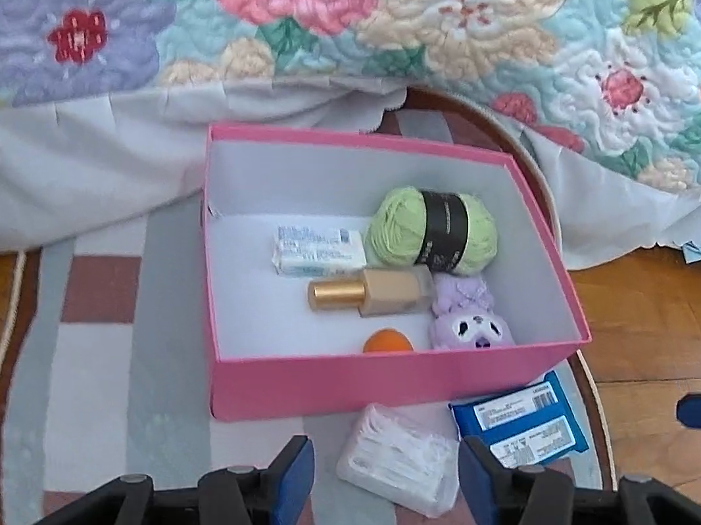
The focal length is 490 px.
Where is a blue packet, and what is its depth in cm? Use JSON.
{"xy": [531, 424], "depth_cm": 42.0}
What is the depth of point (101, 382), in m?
0.329
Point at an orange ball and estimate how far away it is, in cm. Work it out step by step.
Position in the image: (392, 338)
Edges: (366, 341), (408, 339)
Apparent size = sqrt((408 - 366)^2 + (341 - 339)^2) = 42 px
True size: about 3.4 cm
Depth = focal length * true size / apparent size = 490 * 3.4 / 42 = 39.7 cm
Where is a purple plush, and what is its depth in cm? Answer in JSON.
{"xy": [461, 328], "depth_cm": 42.9}
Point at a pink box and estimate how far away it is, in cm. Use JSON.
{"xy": [283, 358], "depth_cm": 27.1}
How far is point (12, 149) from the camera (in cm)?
28.0
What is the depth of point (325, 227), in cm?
46.8
